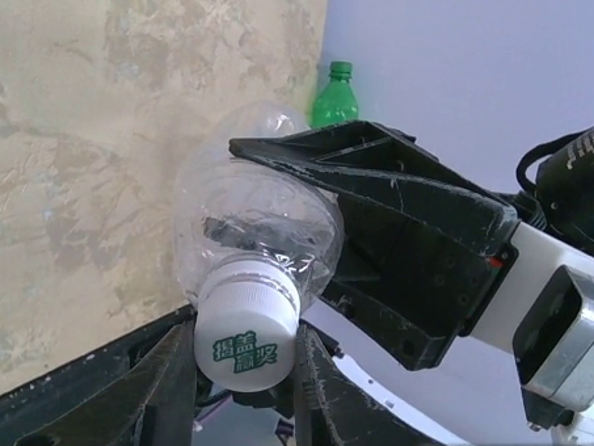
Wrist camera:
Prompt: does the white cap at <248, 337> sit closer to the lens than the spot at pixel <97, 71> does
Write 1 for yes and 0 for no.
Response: 1

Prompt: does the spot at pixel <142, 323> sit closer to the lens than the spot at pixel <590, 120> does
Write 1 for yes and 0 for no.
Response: 1

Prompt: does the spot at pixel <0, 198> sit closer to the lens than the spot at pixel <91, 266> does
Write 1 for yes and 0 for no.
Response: 1

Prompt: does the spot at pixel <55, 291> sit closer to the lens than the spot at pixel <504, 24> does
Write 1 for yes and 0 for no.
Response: 1

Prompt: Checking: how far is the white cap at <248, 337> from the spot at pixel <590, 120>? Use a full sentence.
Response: As the crow flies, the white cap at <248, 337> to the spot at pixel <590, 120> is 62.6 centimeters.

